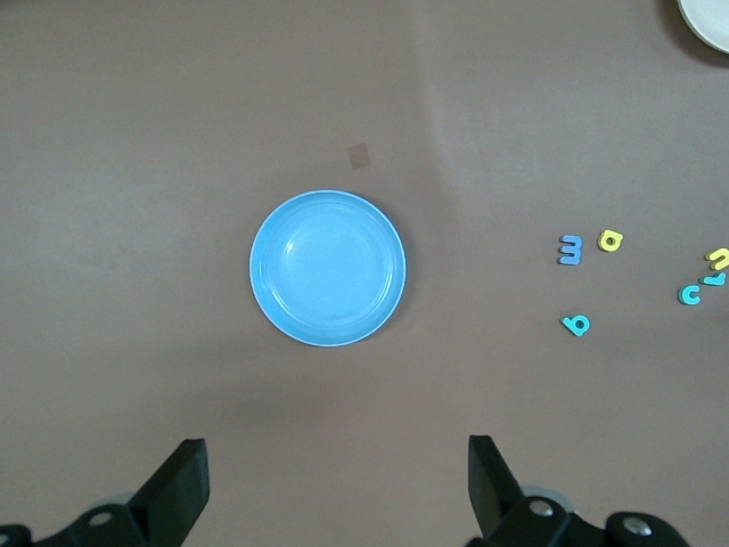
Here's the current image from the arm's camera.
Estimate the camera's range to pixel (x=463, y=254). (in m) 0.569m.
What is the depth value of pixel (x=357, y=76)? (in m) I'd say 0.554m.
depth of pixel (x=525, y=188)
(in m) It's 0.558m away.
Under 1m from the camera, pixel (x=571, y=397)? yes
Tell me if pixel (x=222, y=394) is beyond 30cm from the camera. yes
